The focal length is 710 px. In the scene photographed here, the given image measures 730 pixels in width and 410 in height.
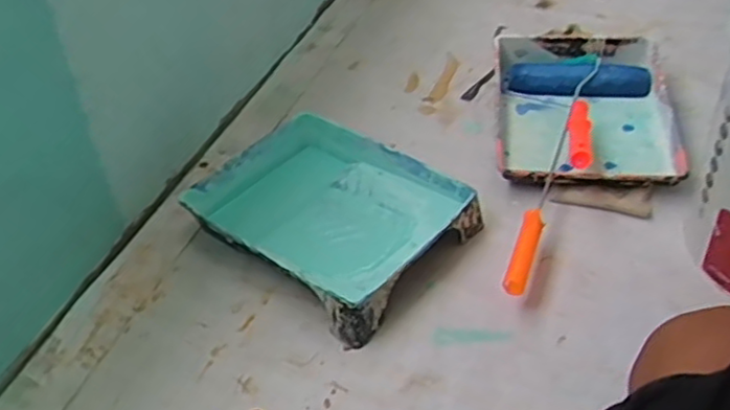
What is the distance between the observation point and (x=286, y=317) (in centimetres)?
89.5

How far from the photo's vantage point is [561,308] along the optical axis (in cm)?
88.4

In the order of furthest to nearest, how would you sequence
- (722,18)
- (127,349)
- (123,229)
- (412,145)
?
(722,18) > (412,145) > (123,229) > (127,349)

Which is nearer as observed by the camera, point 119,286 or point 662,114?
point 119,286

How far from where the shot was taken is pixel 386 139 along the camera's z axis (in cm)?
118.1

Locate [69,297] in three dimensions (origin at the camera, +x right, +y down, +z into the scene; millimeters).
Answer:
(-388, 122, 931)

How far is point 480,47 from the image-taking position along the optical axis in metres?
1.349

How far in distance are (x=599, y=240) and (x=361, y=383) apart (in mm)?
384

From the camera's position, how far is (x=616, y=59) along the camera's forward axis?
1.137 m

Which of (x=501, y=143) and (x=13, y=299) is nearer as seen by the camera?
(x=13, y=299)

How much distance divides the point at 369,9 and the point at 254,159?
0.558m

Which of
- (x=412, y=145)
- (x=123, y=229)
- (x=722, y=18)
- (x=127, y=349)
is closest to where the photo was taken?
(x=127, y=349)

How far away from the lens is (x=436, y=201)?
0.968 m

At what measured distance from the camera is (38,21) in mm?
792

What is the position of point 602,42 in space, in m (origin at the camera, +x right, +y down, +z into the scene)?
(0.387, -0.264, 1.152)

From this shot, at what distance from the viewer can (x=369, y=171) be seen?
1040 mm

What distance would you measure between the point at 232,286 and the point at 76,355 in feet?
0.675

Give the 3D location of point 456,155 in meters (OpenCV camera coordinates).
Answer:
(0.146, -0.079, 1.128)

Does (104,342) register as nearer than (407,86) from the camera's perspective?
Yes

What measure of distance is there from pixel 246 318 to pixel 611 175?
54.1cm

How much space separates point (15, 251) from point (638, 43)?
3.131 ft

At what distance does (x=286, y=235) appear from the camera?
36.90 inches

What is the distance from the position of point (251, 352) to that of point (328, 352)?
9.6 cm
